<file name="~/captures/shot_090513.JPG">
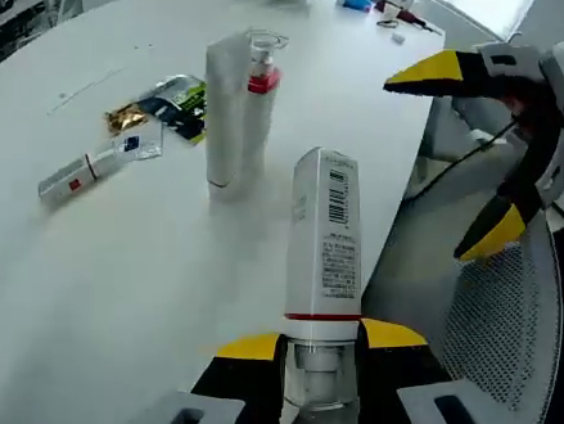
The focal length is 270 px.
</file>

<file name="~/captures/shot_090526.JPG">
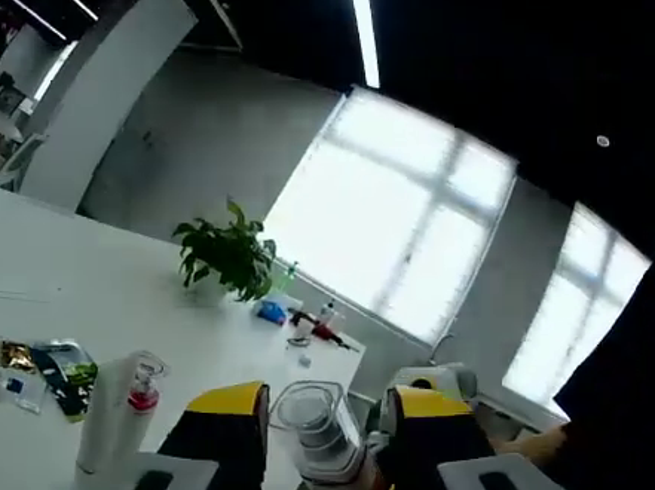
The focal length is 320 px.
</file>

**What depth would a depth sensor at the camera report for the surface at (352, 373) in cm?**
121.1 centimetres.

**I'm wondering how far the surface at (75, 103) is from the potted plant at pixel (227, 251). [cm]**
236.9 centimetres.

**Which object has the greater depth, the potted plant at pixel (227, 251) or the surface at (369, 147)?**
The surface at (369, 147).

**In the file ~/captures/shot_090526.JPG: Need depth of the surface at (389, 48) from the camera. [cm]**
226.6 centimetres.

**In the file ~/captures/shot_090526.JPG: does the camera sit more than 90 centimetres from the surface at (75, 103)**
Yes.

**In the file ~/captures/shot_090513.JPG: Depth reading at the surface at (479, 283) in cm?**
19.6 centimetres.

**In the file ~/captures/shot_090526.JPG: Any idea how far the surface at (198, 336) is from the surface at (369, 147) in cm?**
234.7 centimetres.

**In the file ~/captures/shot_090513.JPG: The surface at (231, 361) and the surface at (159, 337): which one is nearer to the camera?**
The surface at (231, 361).

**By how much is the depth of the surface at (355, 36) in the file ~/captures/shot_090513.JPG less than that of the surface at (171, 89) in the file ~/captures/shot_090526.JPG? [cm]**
250.0 centimetres.

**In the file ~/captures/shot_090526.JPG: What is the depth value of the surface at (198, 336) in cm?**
75.6 centimetres.

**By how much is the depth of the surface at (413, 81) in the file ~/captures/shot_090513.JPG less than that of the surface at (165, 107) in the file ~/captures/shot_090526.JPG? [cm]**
301.2 centimetres.

